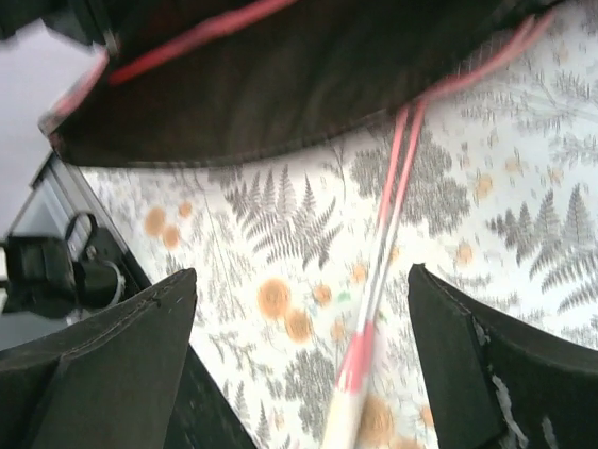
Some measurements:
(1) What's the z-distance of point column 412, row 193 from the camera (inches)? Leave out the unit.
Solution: 14.7
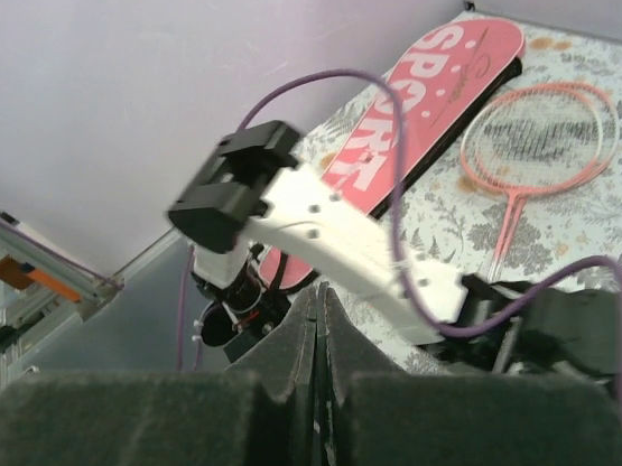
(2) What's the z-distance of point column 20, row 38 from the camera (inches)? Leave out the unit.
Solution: 25.6
